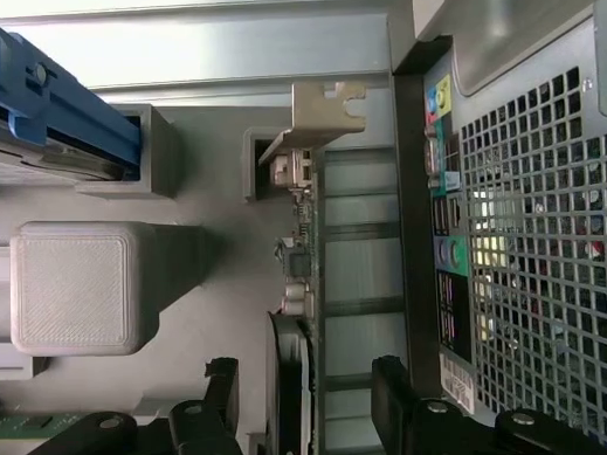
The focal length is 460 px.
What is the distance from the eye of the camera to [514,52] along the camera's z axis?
0.500ft

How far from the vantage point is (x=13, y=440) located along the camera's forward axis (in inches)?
7.89

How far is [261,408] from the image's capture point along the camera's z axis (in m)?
0.234

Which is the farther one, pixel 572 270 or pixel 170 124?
pixel 170 124

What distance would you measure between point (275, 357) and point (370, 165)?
0.393ft

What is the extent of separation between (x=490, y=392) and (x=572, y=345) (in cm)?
6.0

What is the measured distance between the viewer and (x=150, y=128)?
193 mm

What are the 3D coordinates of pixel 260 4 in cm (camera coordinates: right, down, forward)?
(-2.3, -11.7, 24.0)

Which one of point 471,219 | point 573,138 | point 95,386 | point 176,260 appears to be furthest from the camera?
point 95,386

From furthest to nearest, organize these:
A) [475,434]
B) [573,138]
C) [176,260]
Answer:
[176,260] > [573,138] > [475,434]

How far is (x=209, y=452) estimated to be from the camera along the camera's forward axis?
0.277ft

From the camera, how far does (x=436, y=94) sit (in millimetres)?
211

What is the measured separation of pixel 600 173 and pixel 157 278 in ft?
0.355

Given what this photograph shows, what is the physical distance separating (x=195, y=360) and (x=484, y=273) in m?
0.146

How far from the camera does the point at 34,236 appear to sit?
0.093 m

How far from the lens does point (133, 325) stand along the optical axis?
95 millimetres

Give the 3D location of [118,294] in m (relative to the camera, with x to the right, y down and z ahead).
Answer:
(-0.038, 0.014, 0.094)

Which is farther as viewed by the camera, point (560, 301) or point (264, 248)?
point (264, 248)

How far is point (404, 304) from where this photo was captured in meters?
0.229

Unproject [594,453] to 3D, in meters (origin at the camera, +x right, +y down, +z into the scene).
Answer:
(0.055, 0.043, 0.087)

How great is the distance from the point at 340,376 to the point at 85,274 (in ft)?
0.580

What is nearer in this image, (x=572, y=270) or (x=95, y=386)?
(x=572, y=270)
